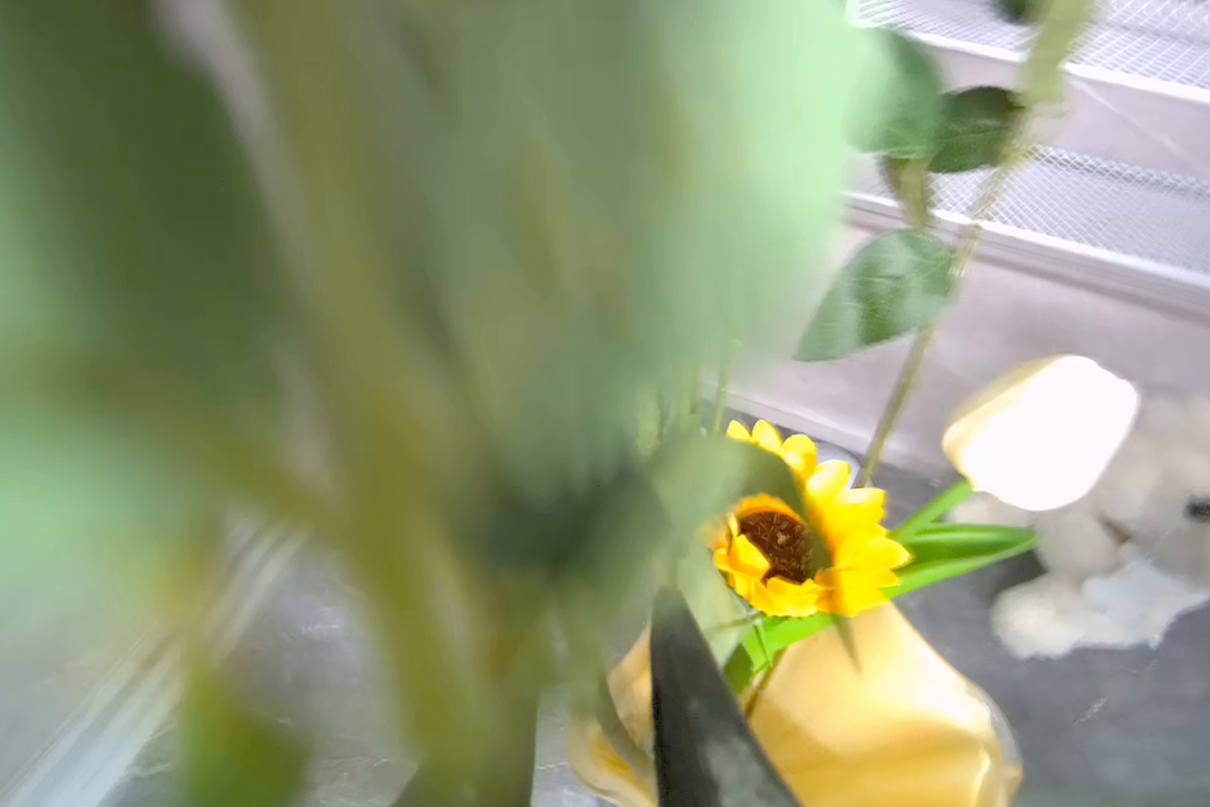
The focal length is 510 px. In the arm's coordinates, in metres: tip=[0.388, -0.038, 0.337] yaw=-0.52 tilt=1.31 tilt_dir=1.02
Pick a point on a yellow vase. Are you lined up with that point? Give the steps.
Yellow vase: at (887, 718)
Spot straight below the gripper: below the image
Gap right in the image ≈ 0.124 m
Gap up in the image ≈ 0.018 m
Image right, in the arm's axes = (cos(yaw), sin(yaw)) = (cos(-0.52), sin(-0.52)) = (0.868, -0.497)
Image up, in the arm's axes = (-sin(yaw), cos(yaw)) = (0.497, 0.868)
Move = gap right · image right + gap up · image up = 0.124 · (0.868, -0.497) + 0.018 · (0.497, 0.868) = (0.117, -0.046) m
New position = tip + move = (0.388, -0.038) + (0.117, -0.046) = (0.505, -0.084) m
Distance to move = √(0.117² + (-0.046)²) = 0.126 m
Lined up (within 0.02 m)? 0.126 ≥ 0.02, so no
